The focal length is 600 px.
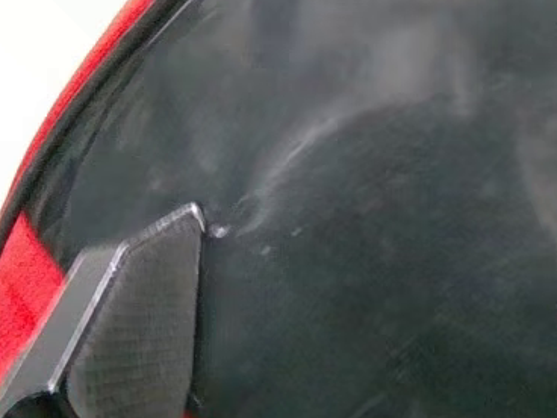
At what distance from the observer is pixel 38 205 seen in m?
0.113

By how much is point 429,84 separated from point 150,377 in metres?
0.071

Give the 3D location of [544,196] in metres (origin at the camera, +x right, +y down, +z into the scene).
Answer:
(0.047, -0.002, 0.103)

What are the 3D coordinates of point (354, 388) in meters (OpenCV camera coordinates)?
(0.013, 0.029, 0.099)

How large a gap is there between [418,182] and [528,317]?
3.0 centimetres

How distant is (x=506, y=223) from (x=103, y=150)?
75 millimetres

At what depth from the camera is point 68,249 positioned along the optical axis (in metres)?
0.110

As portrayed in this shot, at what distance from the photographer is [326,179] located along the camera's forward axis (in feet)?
0.360

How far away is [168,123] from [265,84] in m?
0.020

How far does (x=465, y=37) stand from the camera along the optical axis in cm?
11.2

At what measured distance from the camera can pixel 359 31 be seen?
0.381 feet

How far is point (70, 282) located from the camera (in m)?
0.078

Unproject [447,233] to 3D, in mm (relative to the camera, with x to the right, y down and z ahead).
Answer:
(30, 4, 104)

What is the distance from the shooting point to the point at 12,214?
11.3cm

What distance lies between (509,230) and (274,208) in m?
0.042

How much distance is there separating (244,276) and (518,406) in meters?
0.050

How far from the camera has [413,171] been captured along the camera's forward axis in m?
0.108

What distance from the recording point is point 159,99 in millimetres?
118

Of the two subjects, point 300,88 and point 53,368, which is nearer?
point 53,368

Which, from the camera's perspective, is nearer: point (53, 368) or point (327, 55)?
point (53, 368)
